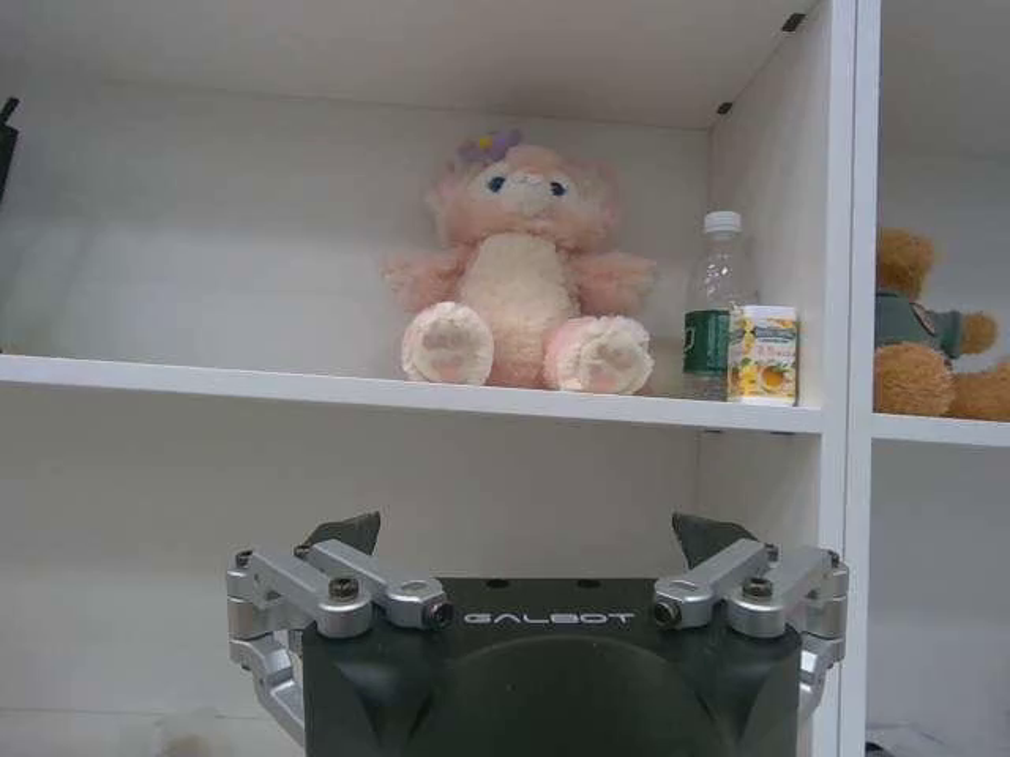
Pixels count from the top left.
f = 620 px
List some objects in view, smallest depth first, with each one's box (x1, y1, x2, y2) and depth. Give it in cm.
- brown teddy bear: [874, 229, 1010, 421], 47.2 cm
- white yellow container: [728, 306, 799, 405], 47.8 cm
- pink plush toy: [387, 137, 653, 394], 53.7 cm
- clear plastic bottle: [683, 211, 758, 401], 54.7 cm

